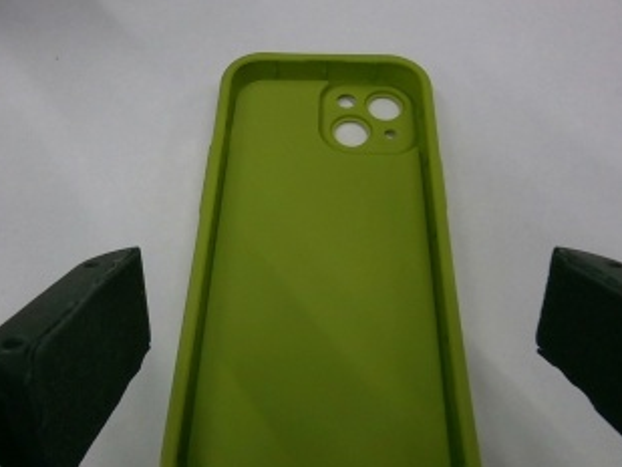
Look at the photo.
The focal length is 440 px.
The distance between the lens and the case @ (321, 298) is 13.1 cm.
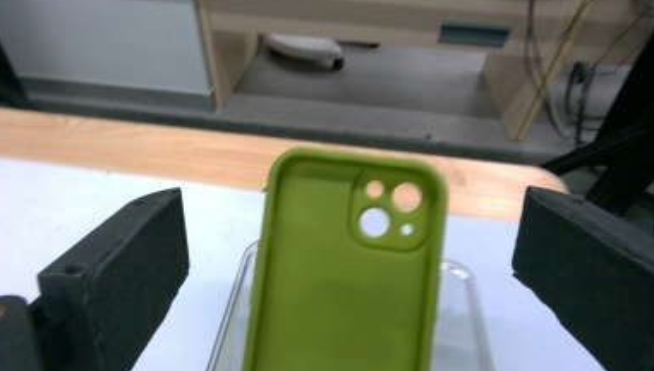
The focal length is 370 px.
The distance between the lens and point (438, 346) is 21.2 cm.
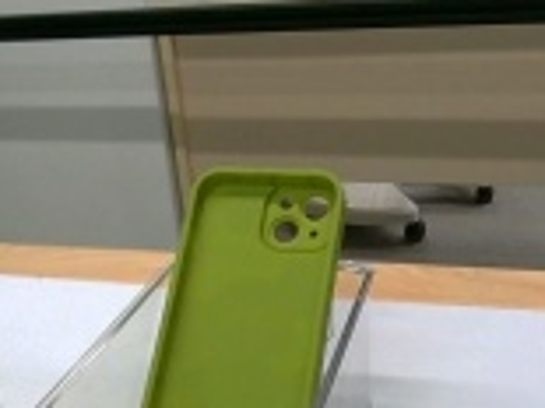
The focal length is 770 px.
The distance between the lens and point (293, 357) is 32.9 cm.
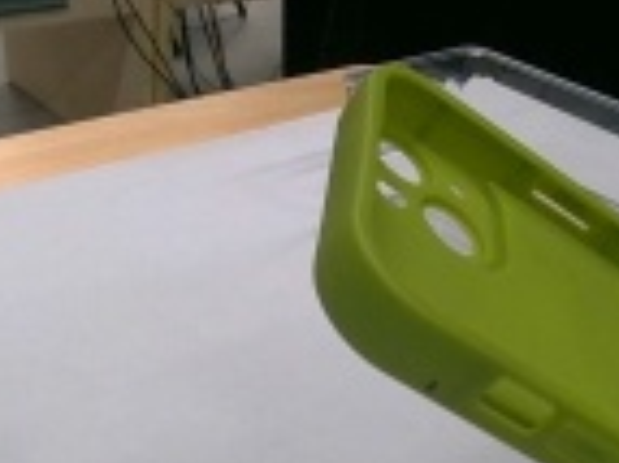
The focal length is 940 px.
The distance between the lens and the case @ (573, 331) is 17.6 cm.
